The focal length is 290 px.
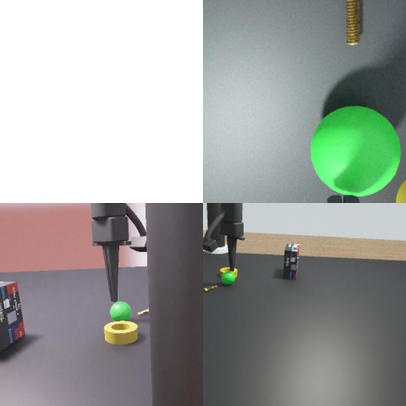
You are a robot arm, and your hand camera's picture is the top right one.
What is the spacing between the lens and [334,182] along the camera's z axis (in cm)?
11.7

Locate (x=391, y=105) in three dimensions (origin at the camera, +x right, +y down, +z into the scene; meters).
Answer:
(0.043, 0.002, 0.142)

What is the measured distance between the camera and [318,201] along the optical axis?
0.17 meters

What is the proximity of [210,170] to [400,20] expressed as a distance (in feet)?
0.41

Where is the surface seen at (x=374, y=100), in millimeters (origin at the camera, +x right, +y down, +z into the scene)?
(35, 0, 141)

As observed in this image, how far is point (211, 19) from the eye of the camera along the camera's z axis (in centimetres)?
12.4

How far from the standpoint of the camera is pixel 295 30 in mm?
126

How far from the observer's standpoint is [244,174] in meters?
0.16

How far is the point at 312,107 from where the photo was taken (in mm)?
142

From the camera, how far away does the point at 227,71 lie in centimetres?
13.4

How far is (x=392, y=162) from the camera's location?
4.47 inches

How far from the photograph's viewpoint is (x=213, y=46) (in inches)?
5.08

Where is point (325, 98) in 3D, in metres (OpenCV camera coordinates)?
(0.010, -0.001, 0.140)
